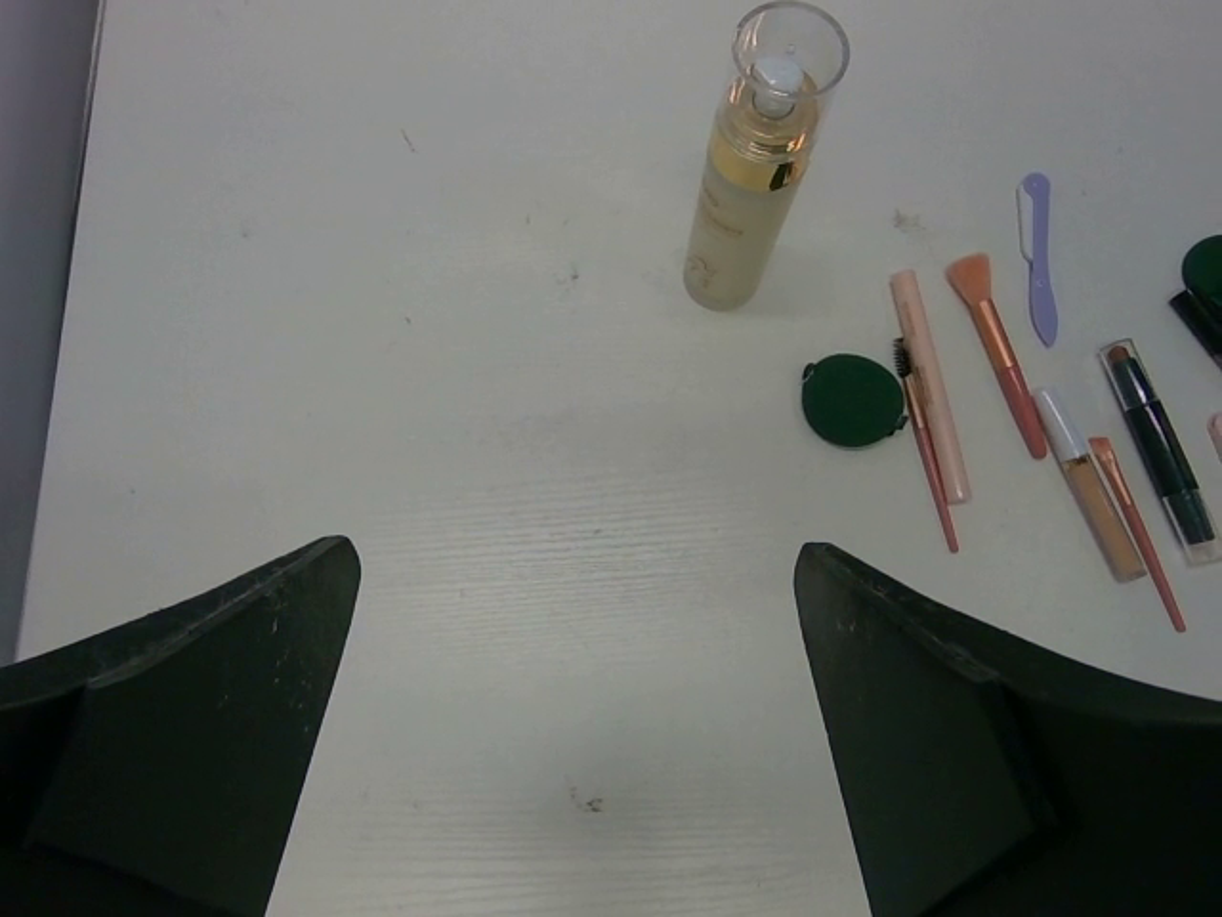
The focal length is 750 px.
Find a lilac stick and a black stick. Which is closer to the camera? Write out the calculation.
Lilac stick: pixel (1033, 249), depth ≈ 41.7 cm
Black stick: pixel (1156, 442), depth ≈ 37.8 cm
Depths: 37.8 < 41.7
Closer: black stick
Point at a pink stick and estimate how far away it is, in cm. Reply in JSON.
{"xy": [928, 381], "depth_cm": 39.3}
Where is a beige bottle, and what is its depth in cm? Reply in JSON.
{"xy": [757, 184], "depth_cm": 30.1}
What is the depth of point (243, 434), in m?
0.395
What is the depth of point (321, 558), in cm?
13.4
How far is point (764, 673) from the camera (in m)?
0.362
